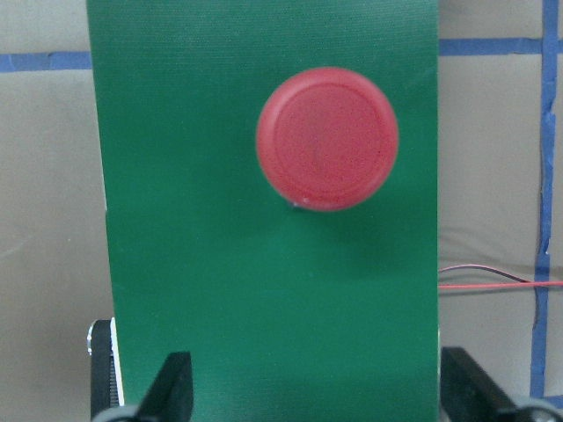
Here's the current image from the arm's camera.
farther target (point <489, 149>, point <118, 80>) - point <489, 149>
depth order point <124, 163> vs point <24, 407> - farther - point <24, 407>
camera proximity point <518, 173> vs point <254, 243> - point <254, 243>
